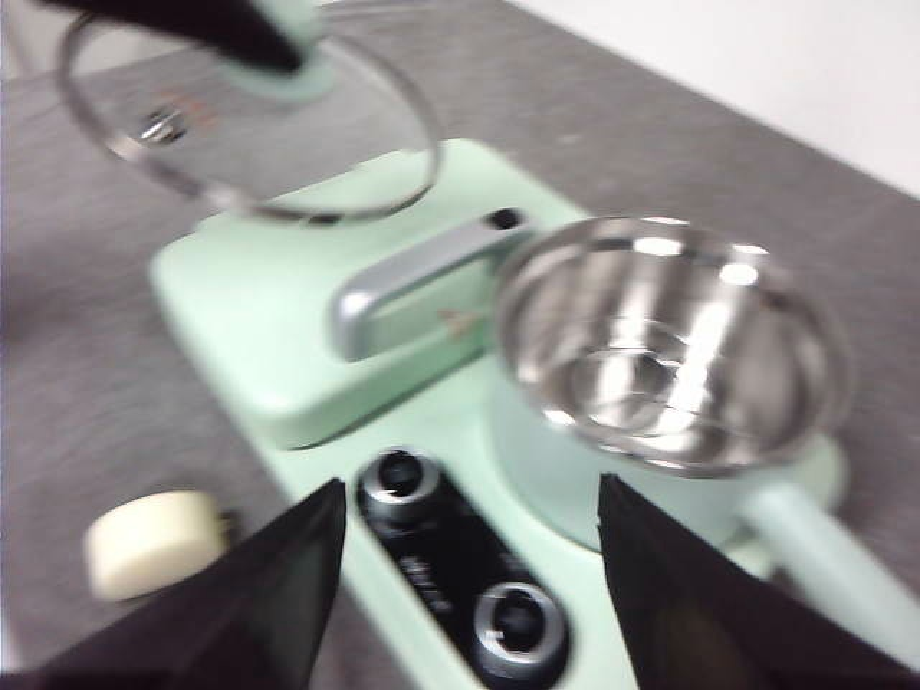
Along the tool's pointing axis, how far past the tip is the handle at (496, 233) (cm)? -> 25.2 centimetres along the approach axis.
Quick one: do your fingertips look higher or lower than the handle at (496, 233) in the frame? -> In the frame, the fingertips appear lower than the handle at (496, 233).
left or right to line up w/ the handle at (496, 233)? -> It's right for the handle at (496, 233).
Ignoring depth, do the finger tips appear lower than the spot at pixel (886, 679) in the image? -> No.
